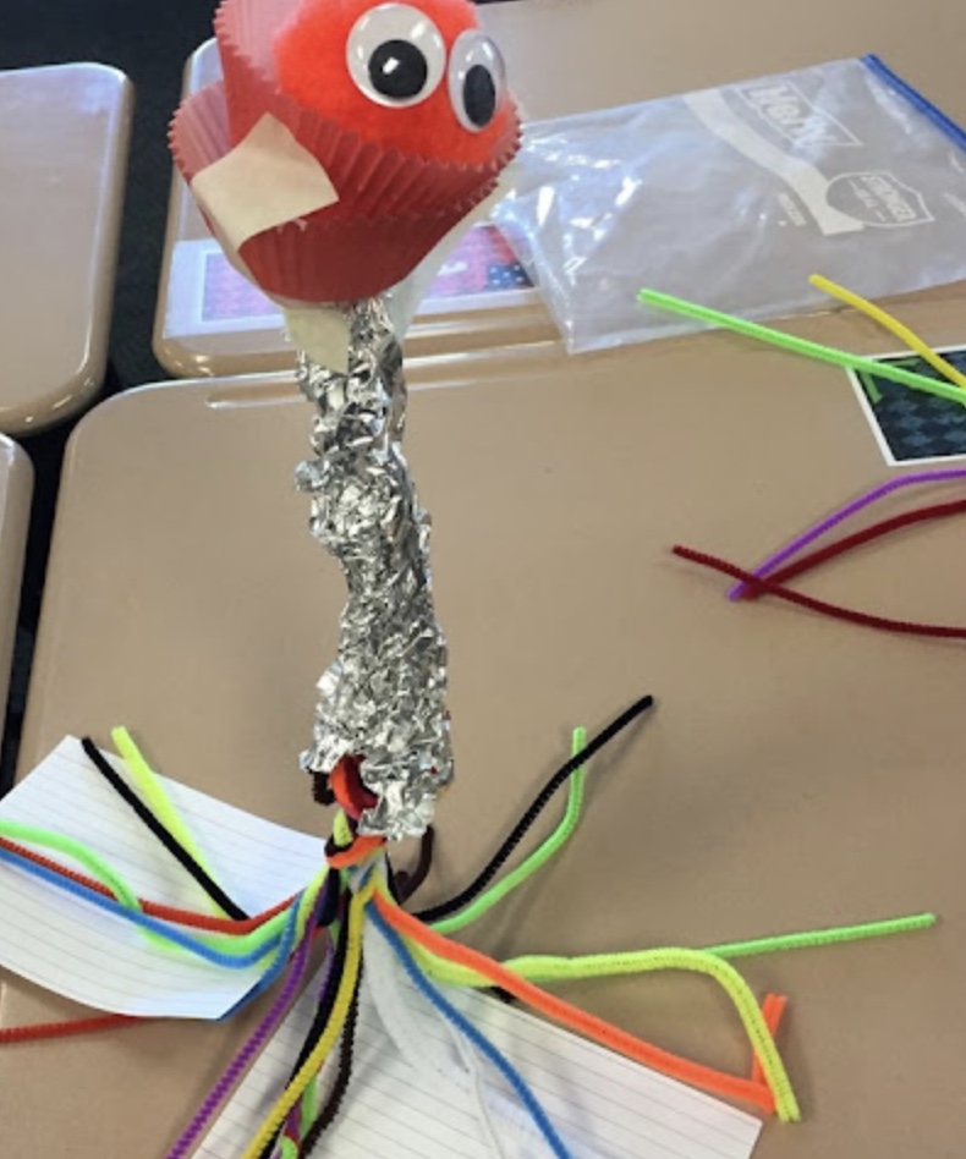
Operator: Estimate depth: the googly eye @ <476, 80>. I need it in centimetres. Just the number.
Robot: 51
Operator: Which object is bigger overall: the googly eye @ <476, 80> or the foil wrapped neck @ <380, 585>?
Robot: foil wrapped neck
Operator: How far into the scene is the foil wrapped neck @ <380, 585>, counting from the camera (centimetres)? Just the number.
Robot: 57
